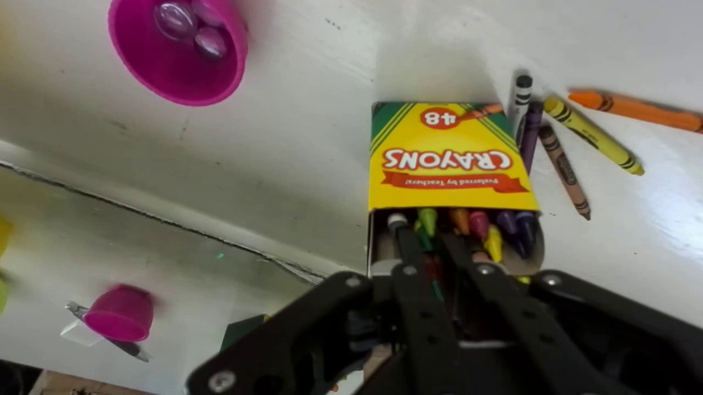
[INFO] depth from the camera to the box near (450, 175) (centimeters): 18
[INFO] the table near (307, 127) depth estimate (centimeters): 24
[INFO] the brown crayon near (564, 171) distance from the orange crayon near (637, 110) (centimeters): 5
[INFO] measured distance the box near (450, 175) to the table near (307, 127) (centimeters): 10
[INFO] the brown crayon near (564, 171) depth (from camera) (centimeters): 25
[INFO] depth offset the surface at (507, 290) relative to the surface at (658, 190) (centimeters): -15
